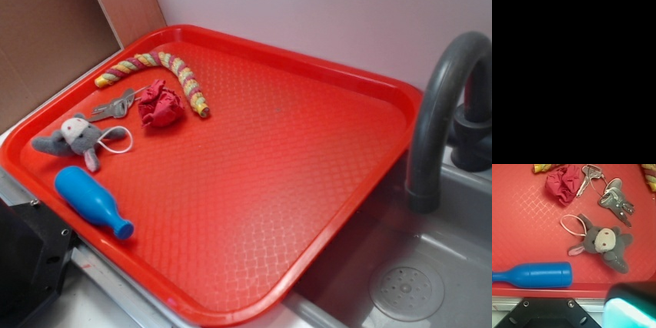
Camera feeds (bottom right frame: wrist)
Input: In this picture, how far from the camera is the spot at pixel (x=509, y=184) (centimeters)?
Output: 29.0 cm
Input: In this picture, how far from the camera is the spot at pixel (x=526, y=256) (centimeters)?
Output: 29.2 cm
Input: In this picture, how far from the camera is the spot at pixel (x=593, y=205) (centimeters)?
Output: 31.8 cm
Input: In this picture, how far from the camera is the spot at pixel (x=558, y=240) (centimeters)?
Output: 30.5 cm
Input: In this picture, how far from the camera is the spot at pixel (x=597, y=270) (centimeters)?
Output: 31.5 cm
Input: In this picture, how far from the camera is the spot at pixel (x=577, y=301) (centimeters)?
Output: 30.3 cm
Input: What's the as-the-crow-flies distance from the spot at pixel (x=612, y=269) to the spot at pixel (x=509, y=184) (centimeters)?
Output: 19.9 cm
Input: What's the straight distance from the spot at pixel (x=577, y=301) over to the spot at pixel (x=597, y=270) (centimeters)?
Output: 5.3 cm
